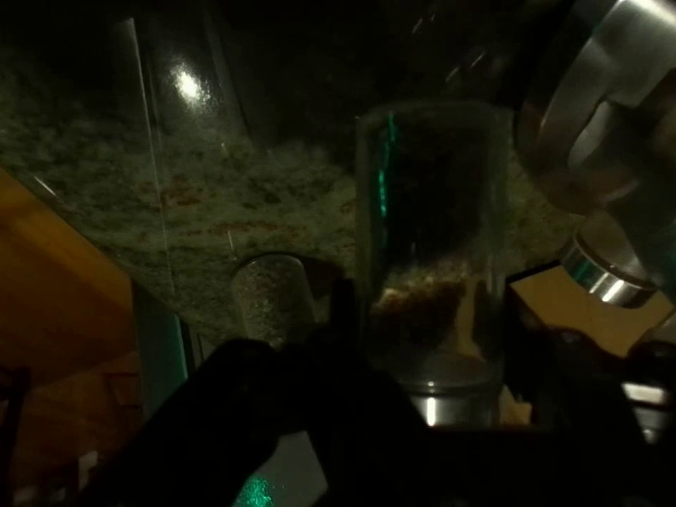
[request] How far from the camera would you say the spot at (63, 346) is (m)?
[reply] Roughly 1.929 m
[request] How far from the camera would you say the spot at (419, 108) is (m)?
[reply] Roughly 0.136 m
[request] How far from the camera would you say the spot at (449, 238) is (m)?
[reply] Roughly 0.137 m
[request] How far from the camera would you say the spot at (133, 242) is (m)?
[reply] Roughly 0.241 m
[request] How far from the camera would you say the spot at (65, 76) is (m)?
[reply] Roughly 0.166 m
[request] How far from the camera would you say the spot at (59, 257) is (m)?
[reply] Roughly 1.545 m
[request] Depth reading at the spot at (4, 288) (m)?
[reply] Roughly 1.568 m
